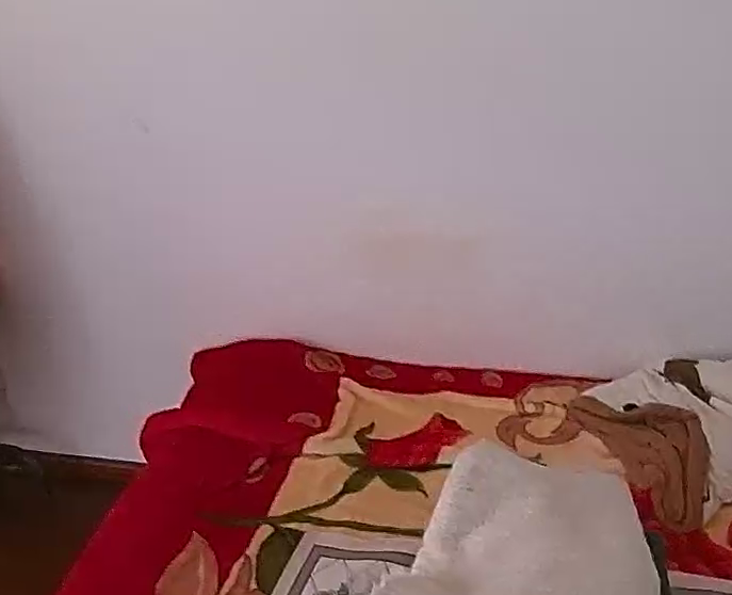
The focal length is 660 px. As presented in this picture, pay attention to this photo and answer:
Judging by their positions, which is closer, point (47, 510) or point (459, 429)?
point (459, 429)

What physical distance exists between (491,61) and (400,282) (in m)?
0.40

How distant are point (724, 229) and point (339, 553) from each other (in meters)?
0.72

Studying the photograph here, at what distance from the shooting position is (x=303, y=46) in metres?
0.99

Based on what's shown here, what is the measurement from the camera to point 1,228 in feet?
4.53

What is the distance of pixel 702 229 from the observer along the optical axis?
34.77 inches

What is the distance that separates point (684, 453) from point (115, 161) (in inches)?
44.45

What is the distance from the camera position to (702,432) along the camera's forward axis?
33.04 inches

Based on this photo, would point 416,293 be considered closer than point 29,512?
Yes

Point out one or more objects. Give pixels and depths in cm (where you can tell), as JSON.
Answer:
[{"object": "red floral blanket", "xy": [355, 441], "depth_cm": 95.8}, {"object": "white fluffy garment", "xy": [536, 580]}]

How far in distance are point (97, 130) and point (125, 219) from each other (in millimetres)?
193

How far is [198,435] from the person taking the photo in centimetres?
99.8

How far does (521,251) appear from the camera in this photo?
100.9cm

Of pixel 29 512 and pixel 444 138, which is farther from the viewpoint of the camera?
pixel 29 512

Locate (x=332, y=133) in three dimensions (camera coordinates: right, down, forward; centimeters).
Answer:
(-5.9, -26.9, 104.0)

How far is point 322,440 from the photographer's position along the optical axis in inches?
37.94

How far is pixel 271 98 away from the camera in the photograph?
1.05m

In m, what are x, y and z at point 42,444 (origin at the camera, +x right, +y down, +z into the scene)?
(-0.960, 0.362, 1.704)
